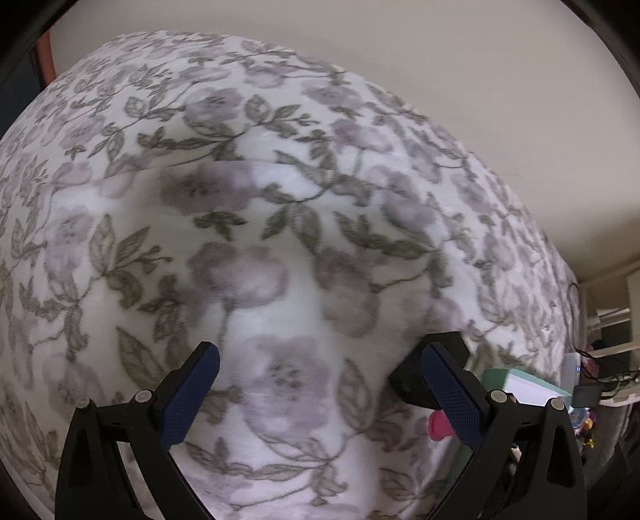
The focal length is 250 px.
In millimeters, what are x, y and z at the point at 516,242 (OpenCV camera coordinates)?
(279, -46, 263)

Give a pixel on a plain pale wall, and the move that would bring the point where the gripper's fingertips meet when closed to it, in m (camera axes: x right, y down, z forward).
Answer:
(480, 100), offset (0.236, -0.289, 0.101)

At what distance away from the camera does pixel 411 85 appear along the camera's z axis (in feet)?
0.856

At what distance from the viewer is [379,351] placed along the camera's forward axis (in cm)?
16.8

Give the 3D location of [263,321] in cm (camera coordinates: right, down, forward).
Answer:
(-3.5, 3.0, 15.3)

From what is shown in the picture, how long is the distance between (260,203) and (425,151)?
0.694 feet

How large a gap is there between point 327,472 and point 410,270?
0.171m

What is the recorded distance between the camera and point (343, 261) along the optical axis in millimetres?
179

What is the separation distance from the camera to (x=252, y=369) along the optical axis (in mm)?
142

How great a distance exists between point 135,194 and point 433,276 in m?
0.257

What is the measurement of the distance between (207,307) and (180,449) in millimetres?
101

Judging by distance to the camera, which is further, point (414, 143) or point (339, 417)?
point (414, 143)

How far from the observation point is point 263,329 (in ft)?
0.496

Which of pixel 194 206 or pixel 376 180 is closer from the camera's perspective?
pixel 194 206

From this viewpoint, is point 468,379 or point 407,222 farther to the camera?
point 407,222

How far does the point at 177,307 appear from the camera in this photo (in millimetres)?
139

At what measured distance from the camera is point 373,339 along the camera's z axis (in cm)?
17.0

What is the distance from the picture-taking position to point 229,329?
145 mm

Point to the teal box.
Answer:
(528, 384)
